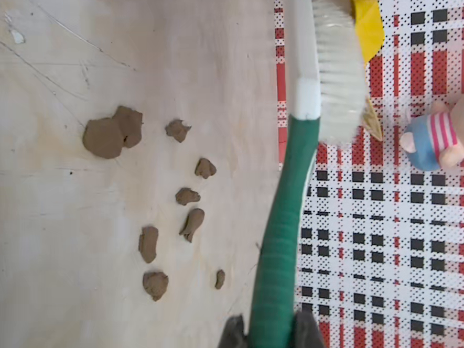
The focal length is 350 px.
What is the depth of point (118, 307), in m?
0.251
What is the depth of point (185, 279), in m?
0.336
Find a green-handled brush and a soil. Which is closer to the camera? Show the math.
Green-handled brush: at (325, 68), depth ≈ 12.6 cm
Soil: at (101, 137), depth ≈ 22.7 cm
Compare the depths: 12.6 < 22.7
Closer: green-handled brush
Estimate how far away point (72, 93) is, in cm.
21.5
